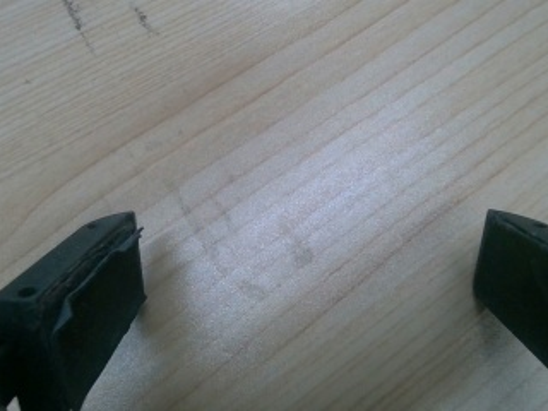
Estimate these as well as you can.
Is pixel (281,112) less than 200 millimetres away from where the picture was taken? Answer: Yes.
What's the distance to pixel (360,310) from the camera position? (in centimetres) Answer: From the viewpoint of this photo, pixel (360,310) is 10.0 centimetres away.
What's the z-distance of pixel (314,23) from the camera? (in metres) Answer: Relative to the camera, pixel (314,23) sits at a depth of 0.130 metres.
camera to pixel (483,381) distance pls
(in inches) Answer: The depth of pixel (483,381) is 3.7 inches.
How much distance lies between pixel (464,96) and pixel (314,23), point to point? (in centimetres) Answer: Between pixel (464,96) and pixel (314,23), the distance is 5.6 centimetres.
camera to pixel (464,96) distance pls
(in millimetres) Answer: Pixel (464,96) appears at a camera distance of 120 millimetres.
